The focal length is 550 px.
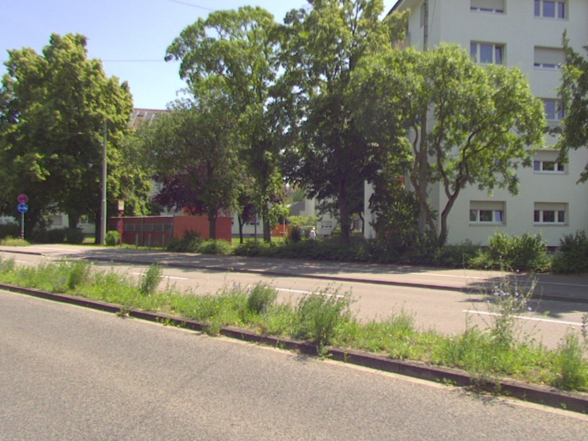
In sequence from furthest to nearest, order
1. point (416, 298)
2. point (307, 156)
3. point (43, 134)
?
point (43, 134) > point (307, 156) > point (416, 298)

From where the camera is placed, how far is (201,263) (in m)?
22.0

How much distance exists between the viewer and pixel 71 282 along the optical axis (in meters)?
11.4

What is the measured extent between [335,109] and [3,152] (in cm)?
3502

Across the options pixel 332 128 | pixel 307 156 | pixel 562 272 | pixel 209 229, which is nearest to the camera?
pixel 562 272

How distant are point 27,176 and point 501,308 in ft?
144

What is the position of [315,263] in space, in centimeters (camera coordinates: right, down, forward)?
(87, 161, 2119)

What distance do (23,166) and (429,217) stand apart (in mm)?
35822

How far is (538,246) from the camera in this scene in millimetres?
17660

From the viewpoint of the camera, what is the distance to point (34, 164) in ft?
143

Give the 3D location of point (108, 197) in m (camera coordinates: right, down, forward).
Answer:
(-15.14, -1.84, 46.75)

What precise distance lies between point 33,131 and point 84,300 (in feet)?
130

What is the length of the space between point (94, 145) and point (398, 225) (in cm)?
3303

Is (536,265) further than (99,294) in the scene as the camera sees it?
Yes

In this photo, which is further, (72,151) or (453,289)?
(72,151)

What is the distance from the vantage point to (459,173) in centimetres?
2379

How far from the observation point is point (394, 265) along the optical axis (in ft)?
64.6

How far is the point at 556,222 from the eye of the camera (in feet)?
92.5

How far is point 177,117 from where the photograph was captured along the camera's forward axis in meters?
32.3

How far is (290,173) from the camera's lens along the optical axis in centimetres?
2424

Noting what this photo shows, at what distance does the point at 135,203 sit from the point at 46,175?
732 cm

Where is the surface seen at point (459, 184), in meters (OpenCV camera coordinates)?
(7.28, -1.54, 23.79)
